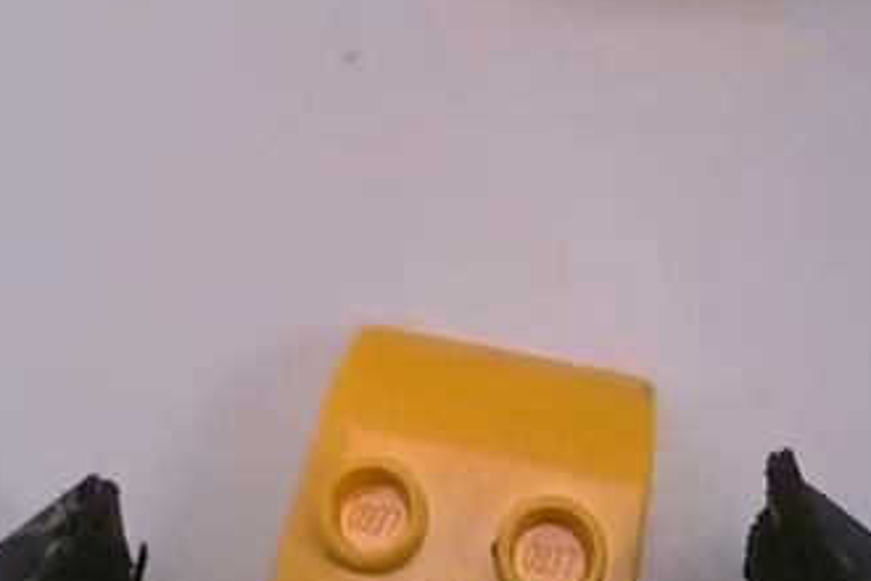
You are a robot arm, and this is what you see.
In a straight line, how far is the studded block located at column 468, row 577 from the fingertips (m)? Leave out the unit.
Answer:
0.007
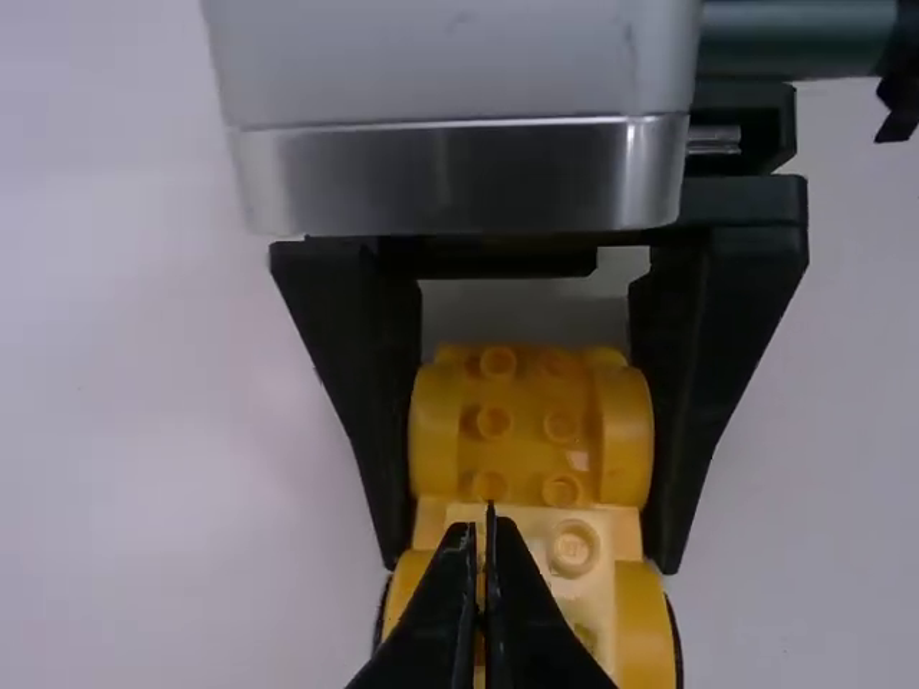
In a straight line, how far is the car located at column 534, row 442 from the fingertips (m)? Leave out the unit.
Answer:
0.040
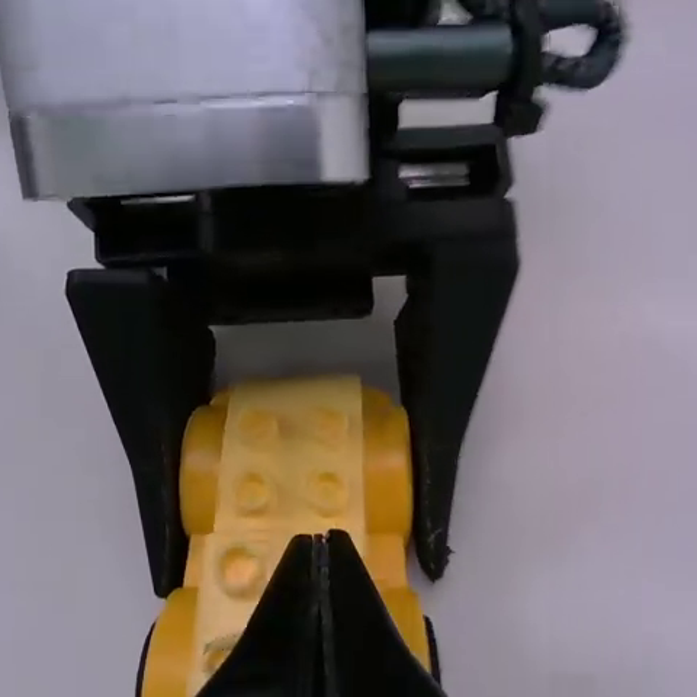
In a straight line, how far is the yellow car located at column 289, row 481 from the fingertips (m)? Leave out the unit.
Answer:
0.032
